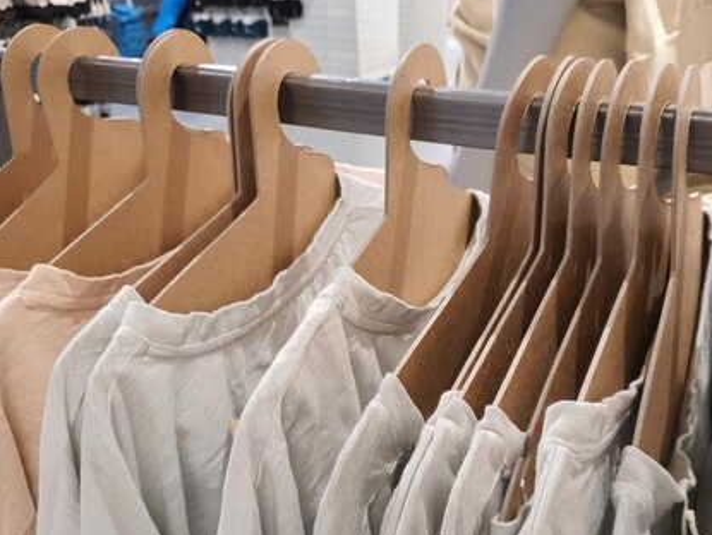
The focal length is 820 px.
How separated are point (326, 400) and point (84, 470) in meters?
0.18

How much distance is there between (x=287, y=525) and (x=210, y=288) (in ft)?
0.76

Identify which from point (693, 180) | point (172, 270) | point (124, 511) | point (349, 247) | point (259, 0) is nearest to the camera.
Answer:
point (124, 511)

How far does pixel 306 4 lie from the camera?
5968 millimetres

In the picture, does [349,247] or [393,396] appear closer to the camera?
[393,396]

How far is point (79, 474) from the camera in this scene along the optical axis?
2.03ft

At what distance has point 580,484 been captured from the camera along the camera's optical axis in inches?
20.0

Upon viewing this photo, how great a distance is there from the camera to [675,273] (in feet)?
1.97

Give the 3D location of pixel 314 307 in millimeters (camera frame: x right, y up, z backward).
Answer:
(-32, -32, -645)

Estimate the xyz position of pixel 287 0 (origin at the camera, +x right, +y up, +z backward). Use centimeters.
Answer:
(-47, 187, -588)

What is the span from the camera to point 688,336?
0.69 m

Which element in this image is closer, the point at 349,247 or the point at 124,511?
the point at 124,511

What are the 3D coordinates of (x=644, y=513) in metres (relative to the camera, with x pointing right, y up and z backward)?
(0.18, -0.15, -0.50)

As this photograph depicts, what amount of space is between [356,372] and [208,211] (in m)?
0.29

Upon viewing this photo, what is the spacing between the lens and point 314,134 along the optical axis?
4879mm

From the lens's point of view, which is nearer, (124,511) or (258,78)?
(124,511)

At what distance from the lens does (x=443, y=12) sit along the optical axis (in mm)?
6368

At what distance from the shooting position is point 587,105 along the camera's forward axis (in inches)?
24.6

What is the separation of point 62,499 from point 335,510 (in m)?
0.22

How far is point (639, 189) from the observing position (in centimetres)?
60

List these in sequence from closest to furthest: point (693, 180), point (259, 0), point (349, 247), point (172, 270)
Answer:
point (172, 270), point (349, 247), point (693, 180), point (259, 0)

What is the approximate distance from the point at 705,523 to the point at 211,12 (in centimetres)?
604

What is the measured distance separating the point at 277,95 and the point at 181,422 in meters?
0.31
